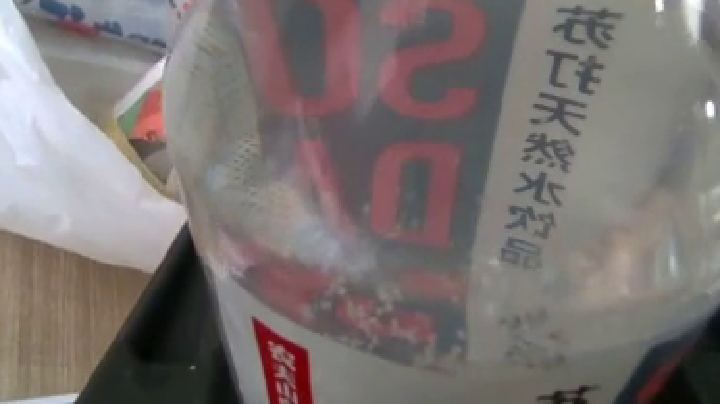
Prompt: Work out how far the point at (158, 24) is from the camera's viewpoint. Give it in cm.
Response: 39.0 centimetres.

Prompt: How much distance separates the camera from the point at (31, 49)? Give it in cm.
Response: 19.5 centimetres.

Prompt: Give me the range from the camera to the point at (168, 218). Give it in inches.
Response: 9.2 inches.

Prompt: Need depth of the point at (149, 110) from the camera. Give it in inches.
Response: 12.5 inches.

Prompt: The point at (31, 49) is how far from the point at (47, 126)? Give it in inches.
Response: 0.9 inches.

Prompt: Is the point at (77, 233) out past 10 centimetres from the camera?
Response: Yes.

